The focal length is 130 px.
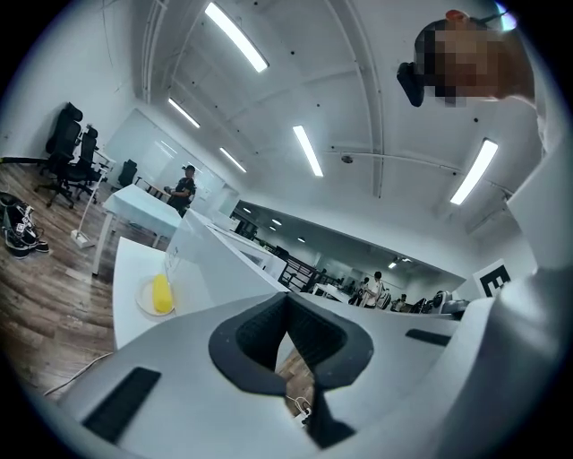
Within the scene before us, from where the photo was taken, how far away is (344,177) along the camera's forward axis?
3447mm

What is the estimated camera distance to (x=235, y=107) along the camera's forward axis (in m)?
2.973

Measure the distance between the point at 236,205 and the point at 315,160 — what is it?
4409 mm

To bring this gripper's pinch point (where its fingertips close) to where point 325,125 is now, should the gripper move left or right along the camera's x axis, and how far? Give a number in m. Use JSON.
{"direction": "right", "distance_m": 0.838}

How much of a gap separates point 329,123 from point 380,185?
1788mm

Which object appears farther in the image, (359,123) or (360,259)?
(360,259)

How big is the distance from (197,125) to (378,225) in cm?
570.6

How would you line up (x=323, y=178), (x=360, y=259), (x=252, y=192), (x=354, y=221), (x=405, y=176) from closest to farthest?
(x=405, y=176) < (x=354, y=221) < (x=323, y=178) < (x=360, y=259) < (x=252, y=192)

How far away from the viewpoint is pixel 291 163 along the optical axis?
4255mm

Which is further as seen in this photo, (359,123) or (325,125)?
(325,125)

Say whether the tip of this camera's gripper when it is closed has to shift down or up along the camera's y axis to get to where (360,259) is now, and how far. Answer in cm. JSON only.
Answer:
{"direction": "down", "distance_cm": 122.4}

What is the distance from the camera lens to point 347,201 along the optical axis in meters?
3.563

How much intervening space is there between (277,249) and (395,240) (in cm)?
270.8

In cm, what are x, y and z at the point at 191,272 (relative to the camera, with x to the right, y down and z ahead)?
(-22.9, 11.0, 27.9)

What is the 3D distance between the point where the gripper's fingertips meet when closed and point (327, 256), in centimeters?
535.9

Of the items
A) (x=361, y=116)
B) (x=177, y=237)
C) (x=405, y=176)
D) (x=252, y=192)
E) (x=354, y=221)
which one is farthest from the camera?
(x=252, y=192)

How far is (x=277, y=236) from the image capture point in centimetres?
589.8

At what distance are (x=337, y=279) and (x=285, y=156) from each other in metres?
4.841

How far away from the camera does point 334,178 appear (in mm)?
3723

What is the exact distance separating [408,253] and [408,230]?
543mm

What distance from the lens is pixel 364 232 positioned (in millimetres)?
3071

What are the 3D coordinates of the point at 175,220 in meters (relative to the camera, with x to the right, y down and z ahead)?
(-1.222, -0.076, 1.258)

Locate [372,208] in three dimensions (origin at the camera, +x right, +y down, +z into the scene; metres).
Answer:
(2.268, -0.482, 3.150)

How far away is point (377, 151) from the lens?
7.028 feet

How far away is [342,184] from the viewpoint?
12.461 feet

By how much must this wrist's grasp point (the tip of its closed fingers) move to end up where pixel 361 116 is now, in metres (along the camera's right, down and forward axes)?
(1.344, -2.044, 1.719)

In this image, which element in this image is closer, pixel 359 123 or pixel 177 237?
pixel 177 237
